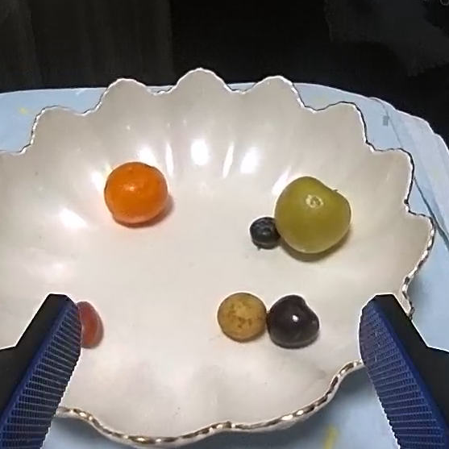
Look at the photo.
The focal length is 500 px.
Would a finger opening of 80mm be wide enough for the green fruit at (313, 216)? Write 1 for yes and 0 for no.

1

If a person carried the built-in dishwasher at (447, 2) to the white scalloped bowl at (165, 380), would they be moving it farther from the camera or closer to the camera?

Closer

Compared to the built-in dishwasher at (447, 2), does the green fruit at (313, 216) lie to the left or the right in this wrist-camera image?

Left

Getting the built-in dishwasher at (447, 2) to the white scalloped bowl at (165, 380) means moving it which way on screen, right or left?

Left

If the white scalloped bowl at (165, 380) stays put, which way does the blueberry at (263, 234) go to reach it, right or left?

Left

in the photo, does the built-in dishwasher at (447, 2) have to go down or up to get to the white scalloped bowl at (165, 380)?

Down

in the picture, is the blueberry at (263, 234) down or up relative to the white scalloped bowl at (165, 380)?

Up

